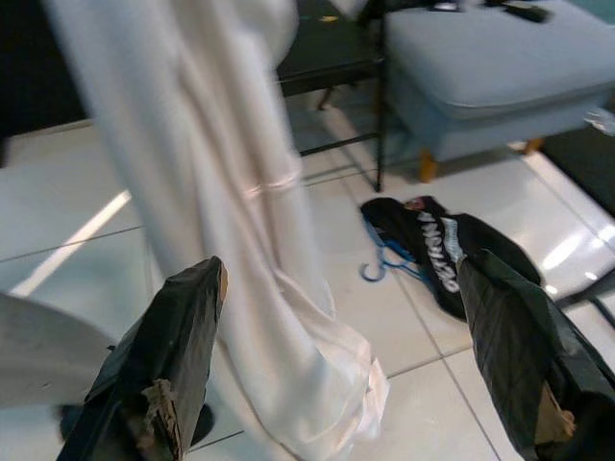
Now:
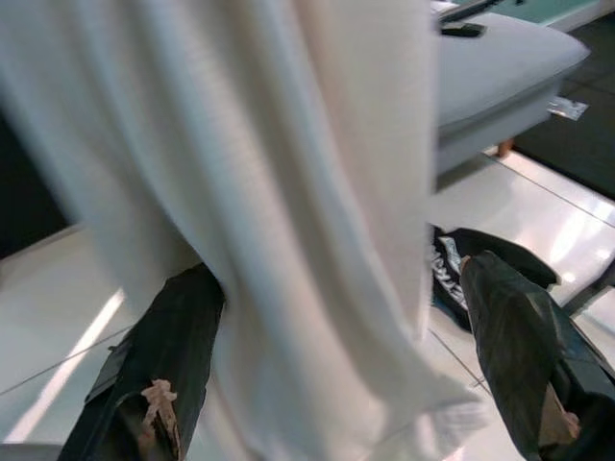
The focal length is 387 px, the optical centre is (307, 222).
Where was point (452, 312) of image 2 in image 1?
[434, 290]
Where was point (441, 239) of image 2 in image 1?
[443, 220]
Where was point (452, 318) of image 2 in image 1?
[433, 295]
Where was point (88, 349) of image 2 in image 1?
[86, 240]
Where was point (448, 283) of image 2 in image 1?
[439, 262]
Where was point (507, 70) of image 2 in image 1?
[559, 67]
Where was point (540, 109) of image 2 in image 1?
[578, 115]
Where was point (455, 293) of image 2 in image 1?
[442, 273]
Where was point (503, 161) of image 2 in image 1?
[525, 160]
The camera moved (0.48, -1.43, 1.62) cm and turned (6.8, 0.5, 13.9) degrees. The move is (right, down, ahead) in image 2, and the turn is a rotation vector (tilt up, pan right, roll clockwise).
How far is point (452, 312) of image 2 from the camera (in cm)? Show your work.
Same point in image 1: (434, 290)
Lens distortion: small
Corrected for the turn = (434, 290) rotated by (-6.8, -0.5, -13.9) degrees = (452, 305)
Parallax in y = 305 - 312 = -7 px, too small to triangulate
Depth by eye ≈ 82.3 cm
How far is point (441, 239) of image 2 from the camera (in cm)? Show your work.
Same point in image 1: (443, 220)
Lens distortion: small
Corrected for the turn = (443, 220) rotated by (-6.8, -0.5, -13.9) degrees = (441, 233)
Parallax in y = 233 - 239 = -6 px, too small to triangulate
Depth by eye ≈ 89.5 cm
